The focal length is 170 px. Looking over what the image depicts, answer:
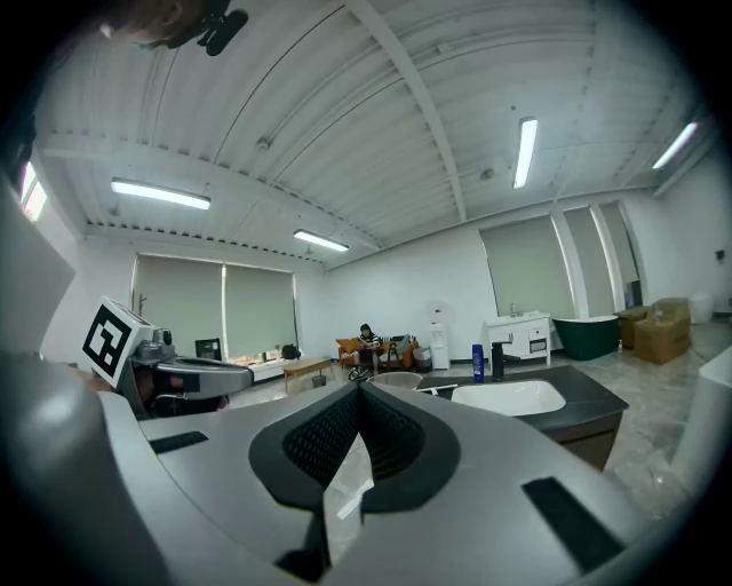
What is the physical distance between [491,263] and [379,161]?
101.47 inches

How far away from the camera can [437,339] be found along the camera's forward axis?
290.8cm

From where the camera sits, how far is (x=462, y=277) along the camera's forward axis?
297.3cm

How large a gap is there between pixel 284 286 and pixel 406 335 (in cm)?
297.3

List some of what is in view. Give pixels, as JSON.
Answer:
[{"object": "green bathtub", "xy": [586, 335]}]

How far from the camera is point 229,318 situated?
2842 mm

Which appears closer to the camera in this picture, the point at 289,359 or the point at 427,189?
the point at 427,189

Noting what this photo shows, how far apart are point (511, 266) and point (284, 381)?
4.80 metres

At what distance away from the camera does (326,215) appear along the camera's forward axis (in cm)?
248.8

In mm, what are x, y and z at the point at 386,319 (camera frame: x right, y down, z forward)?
(519, 518, 3834)

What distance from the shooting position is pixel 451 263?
3.11m

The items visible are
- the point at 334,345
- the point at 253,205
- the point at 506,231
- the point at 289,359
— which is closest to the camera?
the point at 253,205

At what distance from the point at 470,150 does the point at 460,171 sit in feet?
1.19

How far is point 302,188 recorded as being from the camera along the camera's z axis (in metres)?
1.90

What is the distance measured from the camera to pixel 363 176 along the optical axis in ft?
6.13

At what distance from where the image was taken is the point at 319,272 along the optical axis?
4666mm

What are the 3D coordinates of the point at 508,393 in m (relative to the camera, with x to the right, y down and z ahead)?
(0.594, 0.393, 0.525)

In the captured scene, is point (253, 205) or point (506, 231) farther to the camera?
point (506, 231)
